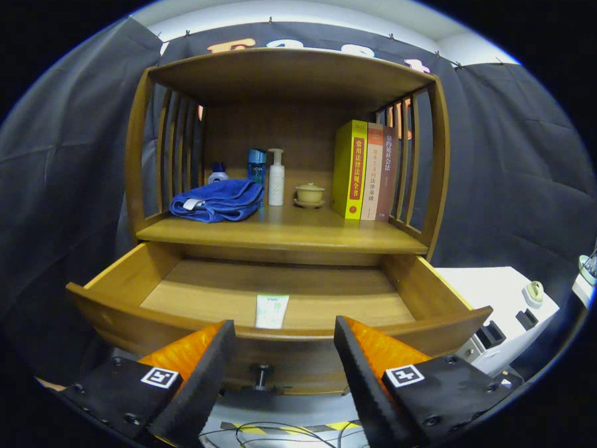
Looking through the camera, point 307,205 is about 25.0 in away.
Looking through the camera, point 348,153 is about 21.1 in away.
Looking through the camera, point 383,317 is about 13.3 in away.
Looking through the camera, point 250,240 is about 14.1 in away.
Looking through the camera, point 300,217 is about 21.6 in away.
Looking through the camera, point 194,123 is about 23.2 in away.
